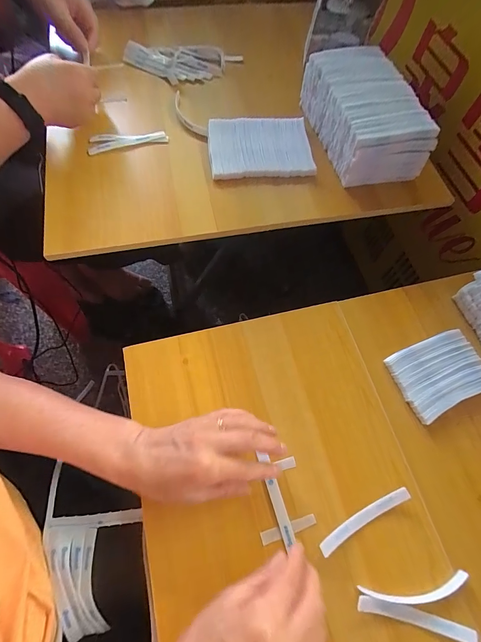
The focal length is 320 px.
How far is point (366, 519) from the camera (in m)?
0.33
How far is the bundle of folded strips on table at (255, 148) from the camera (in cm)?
50.0
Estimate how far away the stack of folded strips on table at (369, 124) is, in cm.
49.4
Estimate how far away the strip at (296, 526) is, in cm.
33.5
